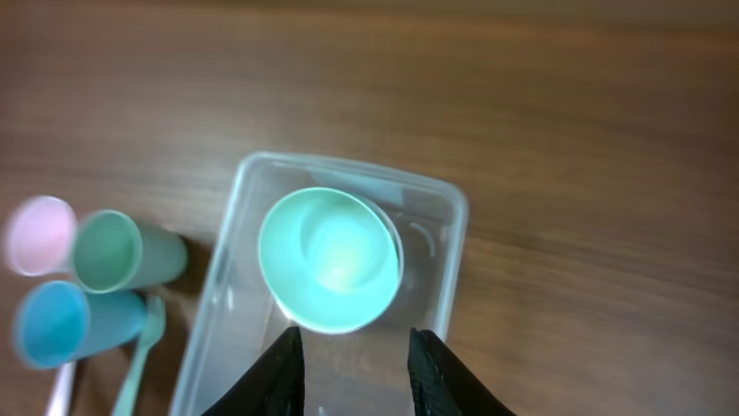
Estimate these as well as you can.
Input: Would shifting the gripper to the right, as the camera sees it, shrink its sideways misalignment with the pink cup at (42, 223)?
Output: No.
Input: Should someone behind the camera, looking the same way, grab the green cup at (119, 238) with their left or right hand to avoid reaching across their body?
Output: Left.
Input: Seen from the wrist camera, should the robot steer its gripper left or right to approach the pink cup at (42, 223)?
Output: Left.
Input: Where would you grab the green cup at (119, 238), its left or right side, to pull it out toward the nearest side edge of the image?
Output: Left.
